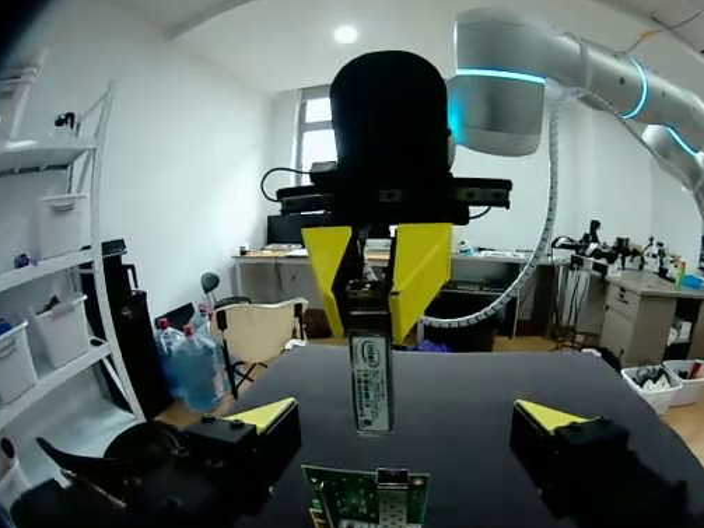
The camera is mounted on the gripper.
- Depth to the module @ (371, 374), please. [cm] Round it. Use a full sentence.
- The module @ (371, 374) lies at roughly 10 cm from the camera.
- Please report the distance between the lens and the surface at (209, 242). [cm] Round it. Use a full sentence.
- The surface at (209, 242) has a depth from the camera of 242 cm.
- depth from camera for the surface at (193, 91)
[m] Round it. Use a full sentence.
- From the viewpoint of this photo, the surface at (193, 91) is 1.93 m away.
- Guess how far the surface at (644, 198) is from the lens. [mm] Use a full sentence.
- The surface at (644, 198) has a depth from the camera of 1884 mm.
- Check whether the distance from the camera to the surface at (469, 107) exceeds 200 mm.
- Yep
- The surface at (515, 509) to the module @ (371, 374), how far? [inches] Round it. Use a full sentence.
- The distance of the surface at (515, 509) from the module @ (371, 374) is about 10 in.
